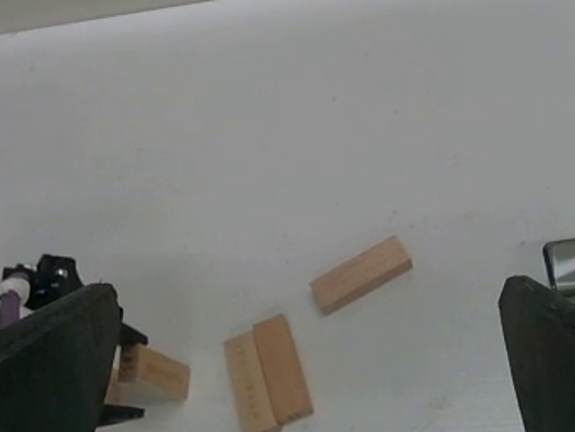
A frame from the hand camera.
Distance of point (258, 201) from the lens? Measure in m. Answer in JSON. Answer: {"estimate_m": 0.573}
Please tell me the depth of point (194, 292) as seen from the camera. Measure in m. Answer in JSON. Answer: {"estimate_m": 0.546}
Estimate how far from the lens point (353, 154) is. Measure in m. Answer in JSON. Answer: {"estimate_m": 0.568}
Of point (553, 157) and point (61, 108), which has the smaller depth? Answer in JSON. Answer: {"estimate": "point (553, 157)"}
Looking at this photo, what's the depth of point (24, 328)? Measure in m. Answer in JSON. Answer: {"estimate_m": 0.115}
